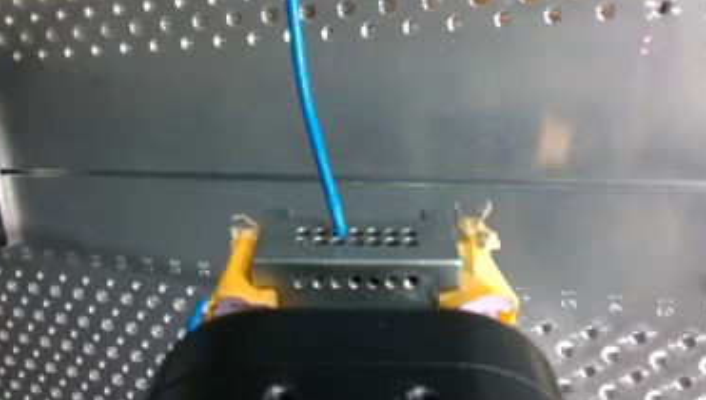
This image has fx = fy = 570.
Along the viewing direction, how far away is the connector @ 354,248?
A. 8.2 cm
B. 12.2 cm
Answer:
B. 12.2 cm
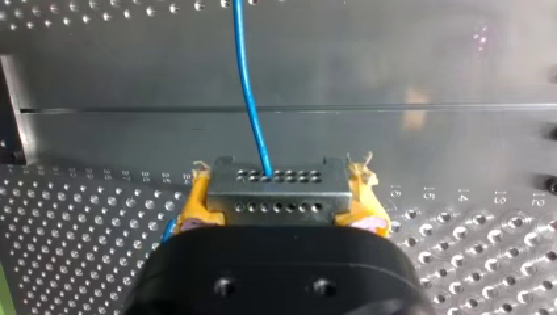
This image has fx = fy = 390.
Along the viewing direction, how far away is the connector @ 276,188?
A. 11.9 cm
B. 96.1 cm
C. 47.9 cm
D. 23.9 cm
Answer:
A. 11.9 cm
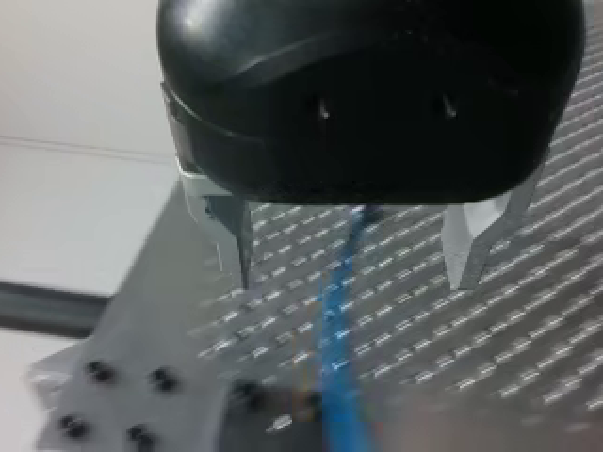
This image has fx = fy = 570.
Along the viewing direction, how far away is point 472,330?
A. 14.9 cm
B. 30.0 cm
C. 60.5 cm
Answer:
B. 30.0 cm
